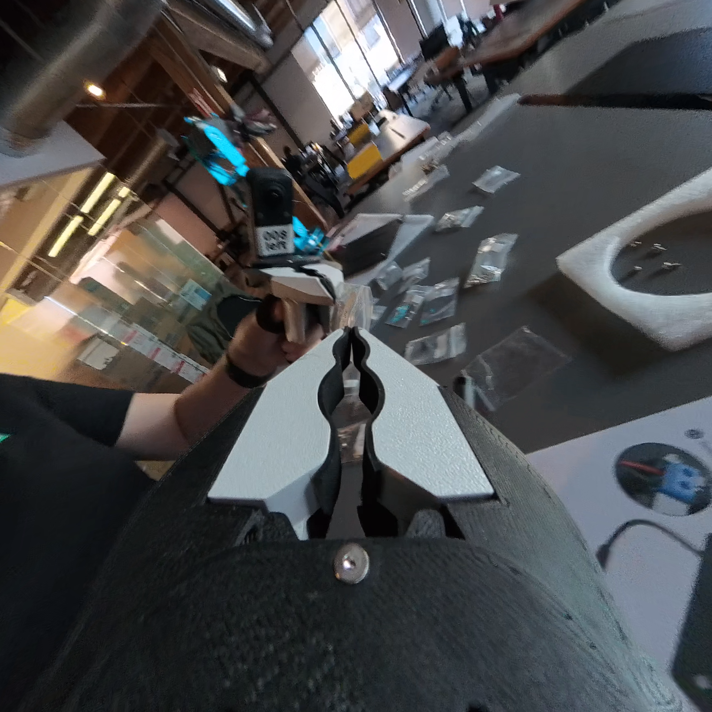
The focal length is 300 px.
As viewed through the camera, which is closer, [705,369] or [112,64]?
[705,369]

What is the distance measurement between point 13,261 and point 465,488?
5.435 m

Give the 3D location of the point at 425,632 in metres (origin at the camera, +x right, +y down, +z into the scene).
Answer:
(0.010, 0.040, 0.043)

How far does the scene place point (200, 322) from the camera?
1.900m

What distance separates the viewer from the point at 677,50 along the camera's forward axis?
353 millimetres

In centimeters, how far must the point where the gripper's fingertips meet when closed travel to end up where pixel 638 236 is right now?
25.2

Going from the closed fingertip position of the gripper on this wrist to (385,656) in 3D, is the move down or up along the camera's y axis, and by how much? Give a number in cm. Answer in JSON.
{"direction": "down", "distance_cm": 5.4}

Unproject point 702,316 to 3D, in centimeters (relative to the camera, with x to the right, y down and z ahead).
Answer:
(19.4, -2.2, 16.7)

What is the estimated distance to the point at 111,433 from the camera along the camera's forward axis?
0.382 meters

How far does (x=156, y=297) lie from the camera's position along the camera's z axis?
305.1 centimetres

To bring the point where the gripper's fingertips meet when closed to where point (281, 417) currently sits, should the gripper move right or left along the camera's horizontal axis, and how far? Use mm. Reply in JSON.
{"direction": "left", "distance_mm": 19}

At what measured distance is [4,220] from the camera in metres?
3.214

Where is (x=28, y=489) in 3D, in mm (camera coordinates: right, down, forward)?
(-283, 115, 258)

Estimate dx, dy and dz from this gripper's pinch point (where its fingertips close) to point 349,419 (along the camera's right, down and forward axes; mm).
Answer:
(-5, 79, 159)

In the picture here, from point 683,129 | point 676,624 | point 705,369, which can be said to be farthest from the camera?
point 683,129

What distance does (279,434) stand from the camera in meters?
0.079

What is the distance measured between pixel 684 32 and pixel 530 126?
17.0 centimetres

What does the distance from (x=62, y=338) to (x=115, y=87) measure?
4143 mm

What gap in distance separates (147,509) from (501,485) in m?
0.076

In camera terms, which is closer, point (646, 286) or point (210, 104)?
point (646, 286)

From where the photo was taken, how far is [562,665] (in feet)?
0.131

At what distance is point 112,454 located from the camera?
1.102ft

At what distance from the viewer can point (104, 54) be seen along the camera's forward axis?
2.166 metres

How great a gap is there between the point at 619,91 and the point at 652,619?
0.556 meters

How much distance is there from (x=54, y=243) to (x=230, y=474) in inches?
216.97

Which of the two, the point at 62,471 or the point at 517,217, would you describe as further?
the point at 517,217

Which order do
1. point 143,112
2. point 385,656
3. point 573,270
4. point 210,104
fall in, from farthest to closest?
point 143,112
point 210,104
point 573,270
point 385,656
